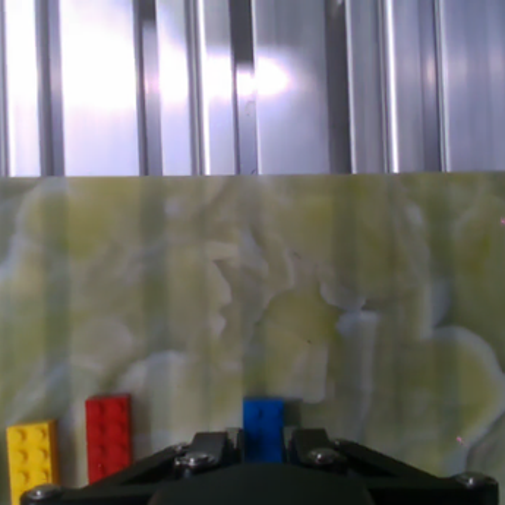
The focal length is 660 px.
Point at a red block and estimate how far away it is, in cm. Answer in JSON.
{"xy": [109, 436], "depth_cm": 26.0}
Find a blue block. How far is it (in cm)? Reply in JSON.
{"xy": [267, 419], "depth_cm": 26.1}
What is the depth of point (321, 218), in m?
0.28
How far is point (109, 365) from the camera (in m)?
0.27
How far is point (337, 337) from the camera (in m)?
0.27
